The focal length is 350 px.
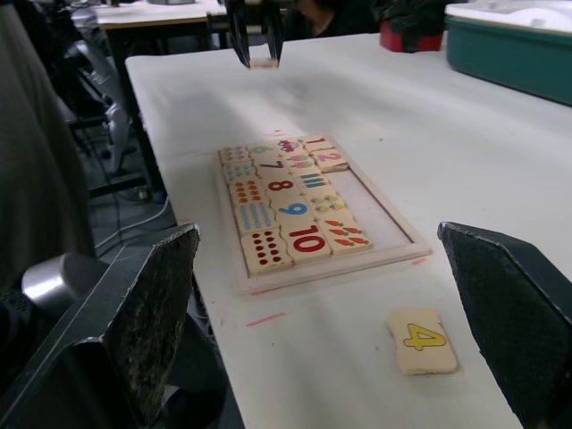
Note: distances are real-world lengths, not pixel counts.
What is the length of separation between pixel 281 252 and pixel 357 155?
16.2 centimetres

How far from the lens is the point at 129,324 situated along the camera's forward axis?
0.061m

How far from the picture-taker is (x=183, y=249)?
92 millimetres

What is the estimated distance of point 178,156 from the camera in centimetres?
36.1

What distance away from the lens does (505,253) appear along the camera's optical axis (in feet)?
0.241

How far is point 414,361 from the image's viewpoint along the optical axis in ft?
0.552

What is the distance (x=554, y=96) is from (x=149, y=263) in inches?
21.49

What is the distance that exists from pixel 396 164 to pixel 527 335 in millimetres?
279

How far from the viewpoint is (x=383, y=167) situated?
32.7 centimetres

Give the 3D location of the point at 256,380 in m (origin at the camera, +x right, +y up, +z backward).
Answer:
(-0.014, -0.080, -0.166)

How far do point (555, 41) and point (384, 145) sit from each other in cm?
25.6

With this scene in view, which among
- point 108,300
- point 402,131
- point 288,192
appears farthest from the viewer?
point 402,131

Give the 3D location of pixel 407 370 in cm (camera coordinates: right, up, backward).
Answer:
(5.8, -7.6, -16.5)

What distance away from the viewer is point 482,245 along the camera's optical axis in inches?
3.21

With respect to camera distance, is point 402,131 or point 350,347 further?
point 402,131

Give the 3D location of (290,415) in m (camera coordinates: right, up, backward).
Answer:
(0.002, -0.089, -0.152)

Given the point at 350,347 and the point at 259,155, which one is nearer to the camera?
the point at 350,347

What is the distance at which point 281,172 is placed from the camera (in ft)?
1.036

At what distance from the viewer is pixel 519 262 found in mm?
70

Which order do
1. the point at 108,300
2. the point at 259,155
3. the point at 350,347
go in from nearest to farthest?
the point at 108,300 < the point at 350,347 < the point at 259,155

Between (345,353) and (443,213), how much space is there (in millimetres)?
146

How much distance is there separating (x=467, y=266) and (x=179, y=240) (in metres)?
0.074

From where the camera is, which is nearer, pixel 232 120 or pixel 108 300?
pixel 108 300
